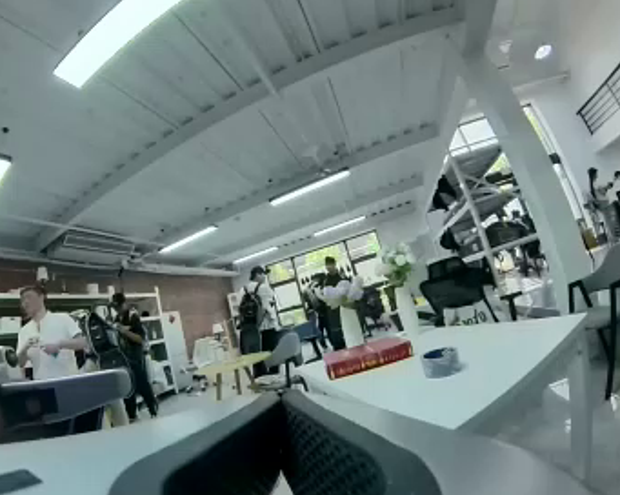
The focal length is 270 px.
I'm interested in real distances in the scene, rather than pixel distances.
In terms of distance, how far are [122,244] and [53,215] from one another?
127.0 centimetres

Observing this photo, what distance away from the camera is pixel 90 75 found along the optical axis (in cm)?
112.8

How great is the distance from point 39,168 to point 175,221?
2338 mm

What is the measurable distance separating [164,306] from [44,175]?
280.4 cm

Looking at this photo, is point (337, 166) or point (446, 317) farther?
point (337, 166)

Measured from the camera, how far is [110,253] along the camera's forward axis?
3.86m

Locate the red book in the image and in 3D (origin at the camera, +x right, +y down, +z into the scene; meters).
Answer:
(370, 359), at (0.186, 0.337, 0.794)

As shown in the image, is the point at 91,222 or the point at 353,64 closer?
the point at 353,64

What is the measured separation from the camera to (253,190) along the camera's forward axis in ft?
13.53

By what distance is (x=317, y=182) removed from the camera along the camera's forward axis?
3.64 metres

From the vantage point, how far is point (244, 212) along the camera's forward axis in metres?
4.24

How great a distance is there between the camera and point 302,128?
2.76 m

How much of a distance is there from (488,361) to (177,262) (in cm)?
502.4

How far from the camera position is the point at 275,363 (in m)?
2.22

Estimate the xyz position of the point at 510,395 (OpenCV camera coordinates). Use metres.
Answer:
(0.361, 0.257, 0.400)

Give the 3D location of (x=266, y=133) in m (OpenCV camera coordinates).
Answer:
(-0.469, -1.268, 2.916)

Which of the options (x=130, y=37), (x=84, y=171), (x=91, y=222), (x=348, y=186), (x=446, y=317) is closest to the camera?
(x=130, y=37)

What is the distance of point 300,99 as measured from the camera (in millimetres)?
2545
